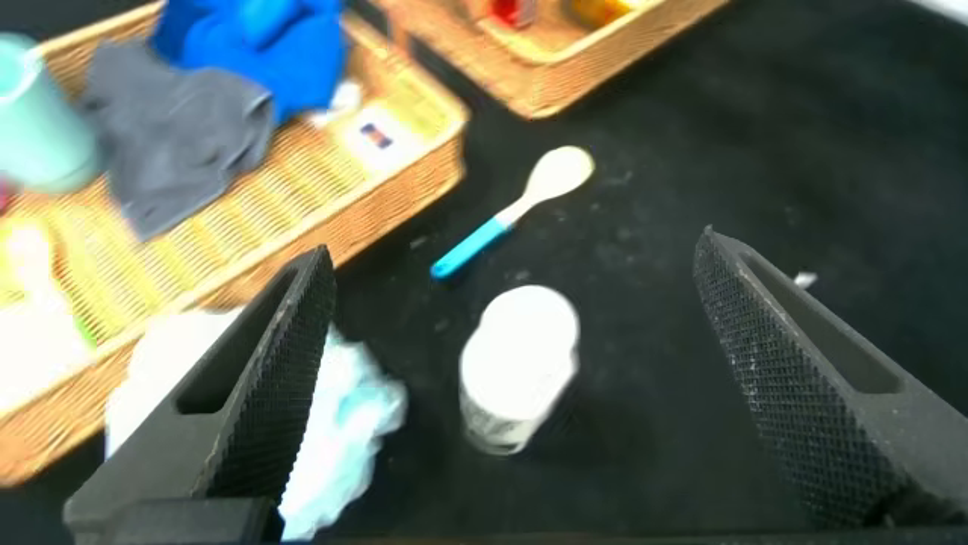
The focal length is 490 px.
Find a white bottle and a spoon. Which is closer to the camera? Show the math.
White bottle: at (518, 368), depth ≈ 21.6 cm
Spoon: at (515, 212), depth ≈ 42.2 cm
Depths: 21.6 < 42.2
Closer to the camera: white bottle
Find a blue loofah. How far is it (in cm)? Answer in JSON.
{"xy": [325, 439], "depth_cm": 25.9}
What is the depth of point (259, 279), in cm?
33.8
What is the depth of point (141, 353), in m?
0.25
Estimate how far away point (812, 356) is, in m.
0.08
